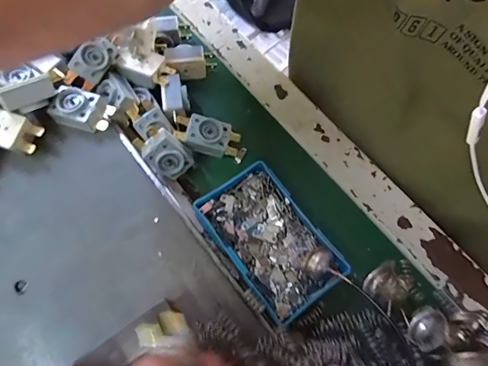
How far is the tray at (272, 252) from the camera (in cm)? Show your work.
Opposite edges: (227, 181), (317, 301)
Actual span ≈ 11.8 cm
Apparent span = √((317 − 227)² + (301 − 181)²) = 150 px
Focal length ≈ 370 px
Depth = focal length × actual span ÷ apparent span = 370 × 11.8 ÷ 150 = 29.1 cm
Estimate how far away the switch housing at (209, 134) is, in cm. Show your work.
Opposite edges: (174, 131), (246, 152)
Actual span ≈ 6.7 cm
Apparent span = √((246 − 174)² + (152 − 131)²) = 75 px
Depth = focal length × actual span ÷ apparent span = 370 × 6.7 ÷ 75 = 33.1 cm
